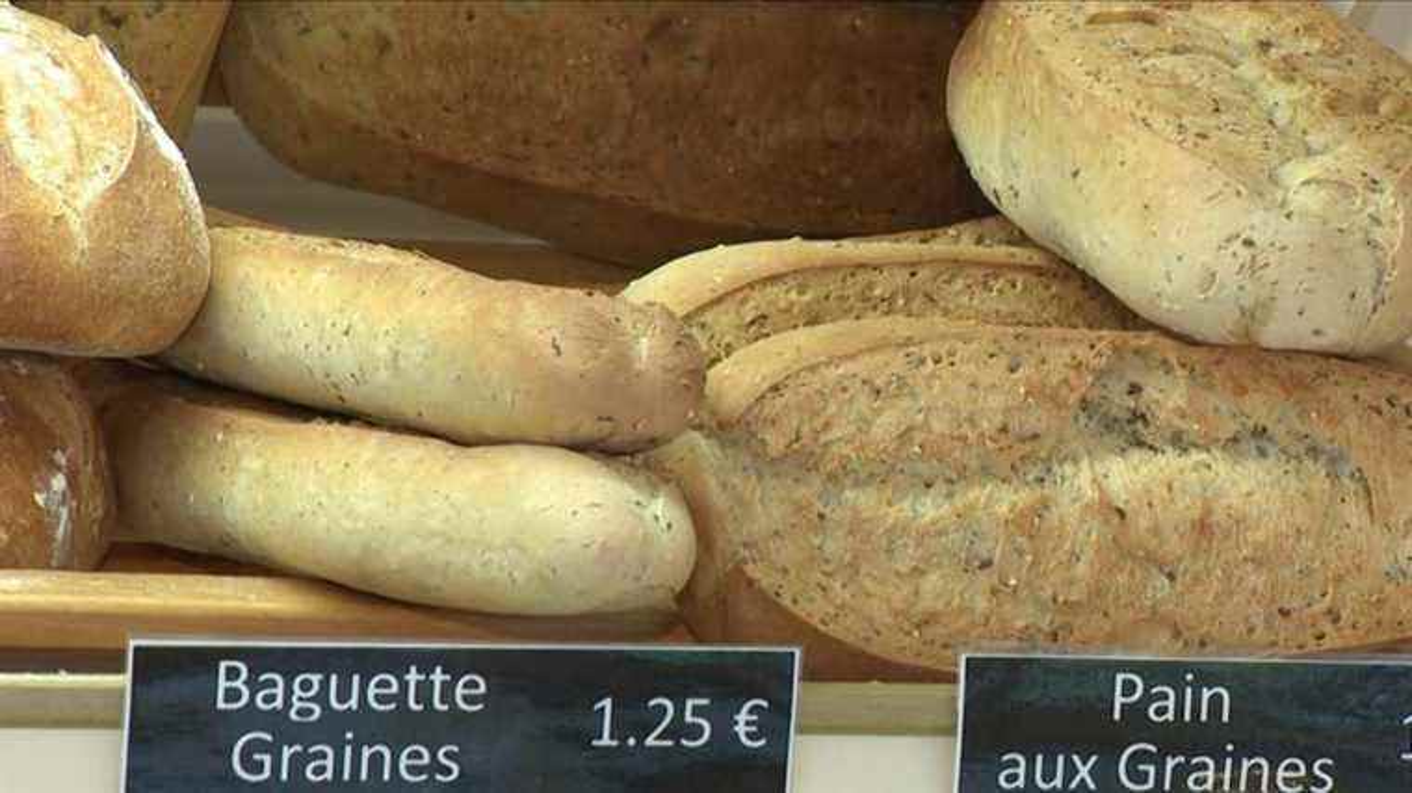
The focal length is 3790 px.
Which is nearest the camera out of the surface at column 526, row 381 and the surface at column 915, row 106?
the surface at column 526, row 381

Camera-to-bread loaf at column 392, row 507 range?
1.29 meters

how far away is the surface at column 119, row 175 from the camera in this shot
1.31 meters

please estimate depth for the surface at column 1045, row 418
1.38 meters

How far is the bread loaf at column 392, row 507 from the surface at column 119, row 175?
0.15 meters

